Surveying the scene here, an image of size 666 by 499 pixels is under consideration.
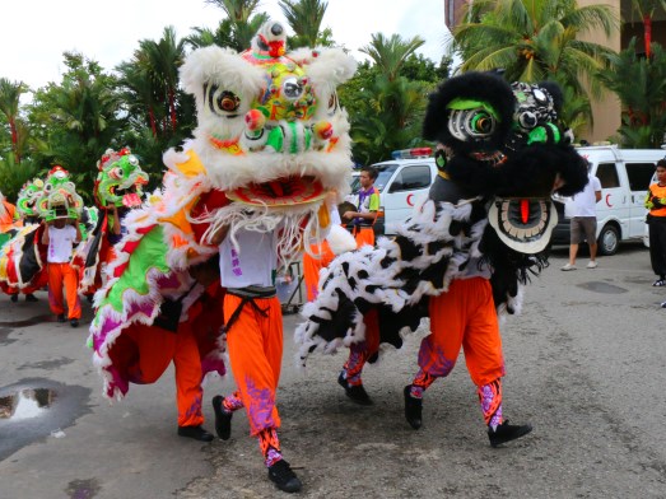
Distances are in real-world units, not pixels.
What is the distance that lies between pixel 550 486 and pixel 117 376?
2387mm

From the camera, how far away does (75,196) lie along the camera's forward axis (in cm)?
776

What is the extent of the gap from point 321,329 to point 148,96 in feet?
46.9

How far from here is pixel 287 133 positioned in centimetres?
313

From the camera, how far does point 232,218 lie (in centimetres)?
328

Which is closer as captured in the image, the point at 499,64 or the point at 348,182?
the point at 348,182

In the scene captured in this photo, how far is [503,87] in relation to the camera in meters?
3.37

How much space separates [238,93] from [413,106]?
54.0ft

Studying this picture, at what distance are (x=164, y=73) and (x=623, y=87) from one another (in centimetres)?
1208

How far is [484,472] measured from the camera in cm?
345

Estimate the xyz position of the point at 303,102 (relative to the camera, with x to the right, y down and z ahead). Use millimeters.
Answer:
(-136, -682, 3198)

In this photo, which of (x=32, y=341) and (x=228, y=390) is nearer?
(x=228, y=390)

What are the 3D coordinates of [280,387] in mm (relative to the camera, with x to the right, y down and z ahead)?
(-374, 988, 4926)

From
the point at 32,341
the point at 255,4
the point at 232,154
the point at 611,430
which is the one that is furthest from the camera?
the point at 255,4

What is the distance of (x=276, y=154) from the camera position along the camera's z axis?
3.12 m

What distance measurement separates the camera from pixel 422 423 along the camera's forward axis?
13.5 feet

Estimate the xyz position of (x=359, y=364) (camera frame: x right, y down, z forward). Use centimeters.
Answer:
(17, 74, 444)

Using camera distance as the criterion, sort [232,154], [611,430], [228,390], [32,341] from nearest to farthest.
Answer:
1. [232,154]
2. [611,430]
3. [228,390]
4. [32,341]

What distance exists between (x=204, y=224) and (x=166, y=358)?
0.97 meters

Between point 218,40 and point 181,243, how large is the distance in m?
13.5

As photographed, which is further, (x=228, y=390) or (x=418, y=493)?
(x=228, y=390)

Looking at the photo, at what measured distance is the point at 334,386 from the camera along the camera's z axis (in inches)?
194

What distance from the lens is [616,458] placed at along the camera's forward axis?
11.7ft
